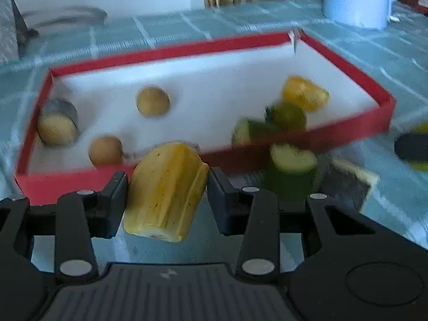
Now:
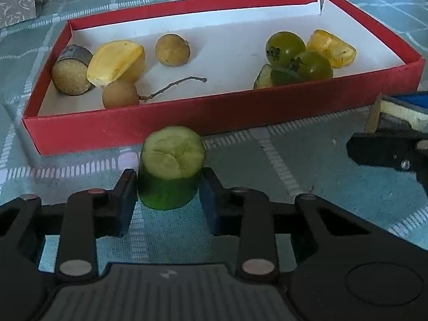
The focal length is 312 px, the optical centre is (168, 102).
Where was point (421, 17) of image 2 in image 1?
[395, 49]
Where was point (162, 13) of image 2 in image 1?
[141, 60]
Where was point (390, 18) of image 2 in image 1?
[364, 53]
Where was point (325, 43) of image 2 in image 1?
[298, 89]
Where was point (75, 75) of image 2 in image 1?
[59, 128]
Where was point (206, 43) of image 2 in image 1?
[185, 90]
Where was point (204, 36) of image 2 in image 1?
[183, 83]
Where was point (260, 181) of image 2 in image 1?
hidden
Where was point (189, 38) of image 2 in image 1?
[169, 87]
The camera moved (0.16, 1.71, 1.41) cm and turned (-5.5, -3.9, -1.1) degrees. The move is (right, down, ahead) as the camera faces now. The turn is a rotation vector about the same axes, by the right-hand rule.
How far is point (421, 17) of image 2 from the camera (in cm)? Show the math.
In image 1: (395, 49)
Lens distortion: too large to triangulate
Estimated depth ~ 36.4 cm
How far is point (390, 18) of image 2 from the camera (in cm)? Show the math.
In image 1: (364, 53)
Lens distortion: too large to triangulate
Estimated depth ~ 36.3 cm
